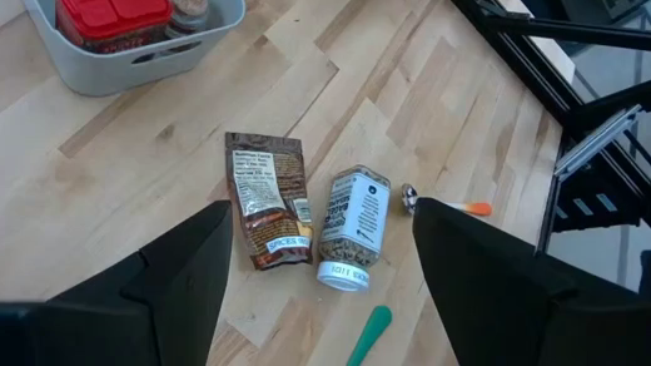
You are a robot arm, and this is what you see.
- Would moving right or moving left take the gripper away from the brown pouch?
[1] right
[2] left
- [1] right
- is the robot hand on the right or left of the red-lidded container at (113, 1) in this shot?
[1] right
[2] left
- [1] right
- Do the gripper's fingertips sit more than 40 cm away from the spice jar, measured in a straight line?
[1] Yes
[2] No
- [2] No
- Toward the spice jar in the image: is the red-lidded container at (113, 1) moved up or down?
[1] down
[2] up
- [1] down
